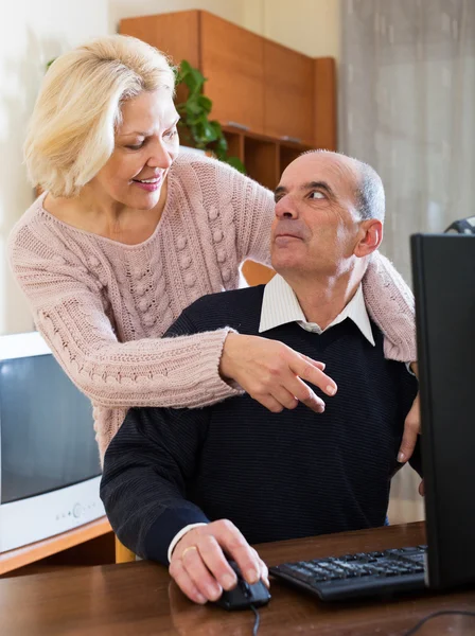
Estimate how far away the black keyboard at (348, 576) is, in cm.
108.2
